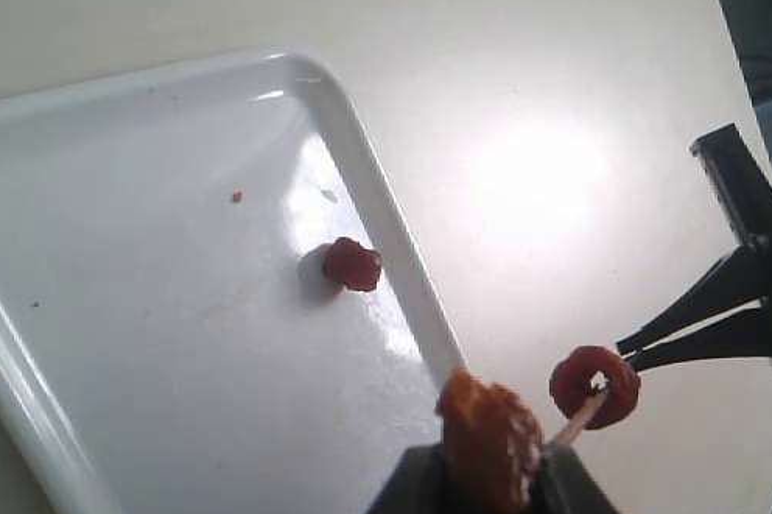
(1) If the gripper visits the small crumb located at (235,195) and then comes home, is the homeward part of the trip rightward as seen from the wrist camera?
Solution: yes
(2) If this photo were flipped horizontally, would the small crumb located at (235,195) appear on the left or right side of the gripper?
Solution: right
